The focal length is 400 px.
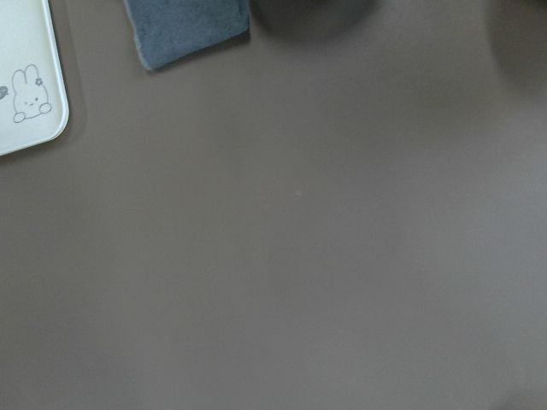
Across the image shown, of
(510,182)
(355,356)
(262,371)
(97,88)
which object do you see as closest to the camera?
(510,182)

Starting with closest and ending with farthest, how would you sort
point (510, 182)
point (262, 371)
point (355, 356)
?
point (510, 182) < point (355, 356) < point (262, 371)

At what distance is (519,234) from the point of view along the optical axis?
340mm

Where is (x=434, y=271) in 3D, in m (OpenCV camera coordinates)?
(0.146, 0.062, 0.360)

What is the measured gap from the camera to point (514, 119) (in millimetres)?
339

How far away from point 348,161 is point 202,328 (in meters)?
0.233

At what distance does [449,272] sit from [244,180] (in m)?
0.213

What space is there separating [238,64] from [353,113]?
12.9cm

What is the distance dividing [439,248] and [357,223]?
0.076 m

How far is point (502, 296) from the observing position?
345 millimetres

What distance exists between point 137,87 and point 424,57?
11.74 inches

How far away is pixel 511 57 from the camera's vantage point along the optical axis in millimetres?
338

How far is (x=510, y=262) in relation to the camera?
0.343m

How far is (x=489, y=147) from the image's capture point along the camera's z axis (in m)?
0.345

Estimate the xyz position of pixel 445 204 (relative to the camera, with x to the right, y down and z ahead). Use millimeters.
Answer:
(154, 1, 355)

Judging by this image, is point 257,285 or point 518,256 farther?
point 257,285

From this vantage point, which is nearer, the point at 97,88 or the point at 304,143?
the point at 304,143

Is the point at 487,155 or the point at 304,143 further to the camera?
the point at 304,143

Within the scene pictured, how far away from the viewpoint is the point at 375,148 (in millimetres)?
371

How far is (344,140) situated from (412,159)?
0.211ft

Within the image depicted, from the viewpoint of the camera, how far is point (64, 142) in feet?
1.529

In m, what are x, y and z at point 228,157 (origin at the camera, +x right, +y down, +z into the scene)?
(-0.048, -0.048, 0.410)

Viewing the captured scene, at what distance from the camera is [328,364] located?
0.389m
